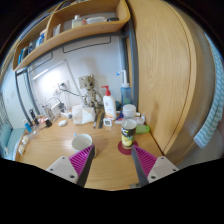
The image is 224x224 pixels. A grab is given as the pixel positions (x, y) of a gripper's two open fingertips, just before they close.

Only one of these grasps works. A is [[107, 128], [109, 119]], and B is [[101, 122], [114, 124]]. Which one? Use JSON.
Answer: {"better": "B", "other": "blocked"}

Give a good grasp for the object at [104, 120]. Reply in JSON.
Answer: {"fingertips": [[102, 122], [114, 124]]}

